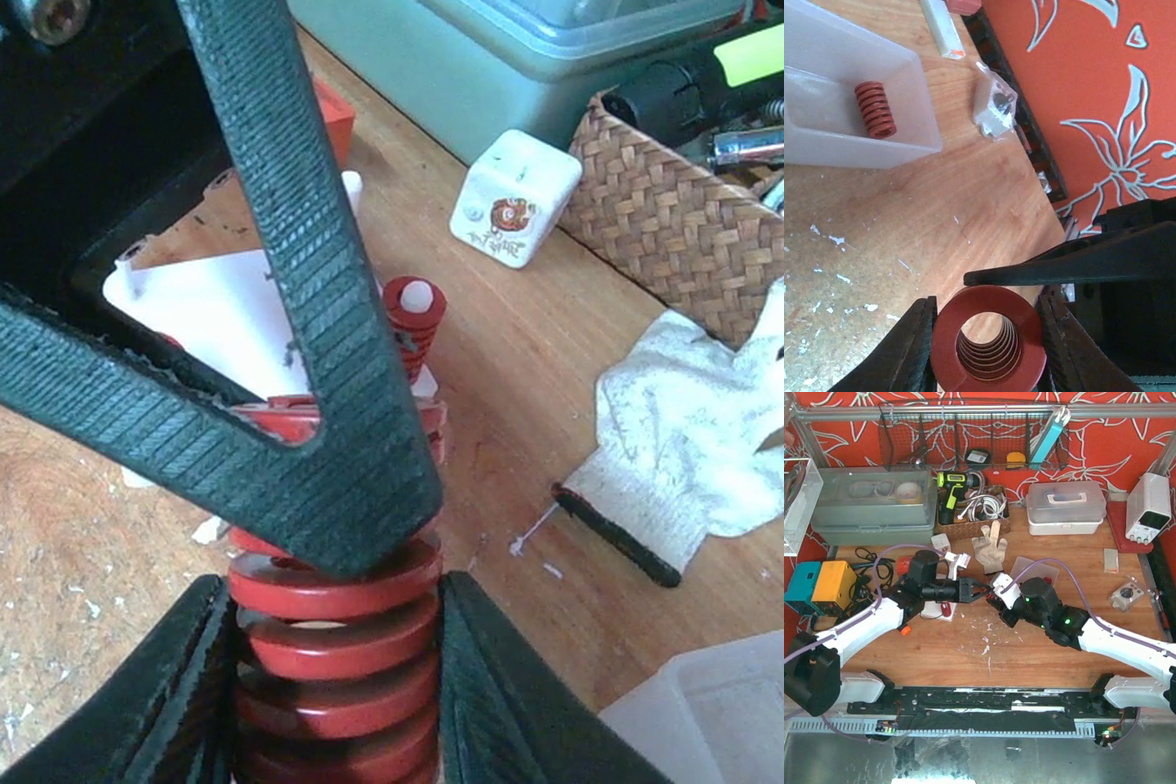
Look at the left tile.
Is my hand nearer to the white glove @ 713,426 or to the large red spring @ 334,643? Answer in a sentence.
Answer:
Go with the large red spring.
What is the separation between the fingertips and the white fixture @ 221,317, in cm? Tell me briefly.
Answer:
roughly 26.2 cm
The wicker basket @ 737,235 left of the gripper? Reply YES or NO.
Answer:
NO
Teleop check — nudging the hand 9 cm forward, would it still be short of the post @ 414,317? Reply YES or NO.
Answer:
YES
